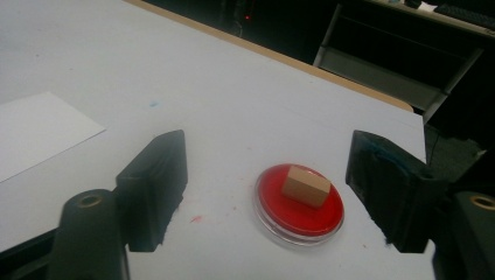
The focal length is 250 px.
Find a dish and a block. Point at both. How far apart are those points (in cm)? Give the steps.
Dish: at (300, 204), depth ≈ 21.5 cm
Block: at (306, 186), depth ≈ 20.4 cm
Difference across the image ≈ 1.8 cm
Depth difference = 21.5 - 20.4 = 1.1 cm
Straight-line distance = √(difference across the image² + depth difference²) = √(1.8² + 1.1²) = 2.1 cm
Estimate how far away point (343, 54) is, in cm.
168.0
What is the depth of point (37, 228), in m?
0.173
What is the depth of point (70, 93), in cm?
29.4
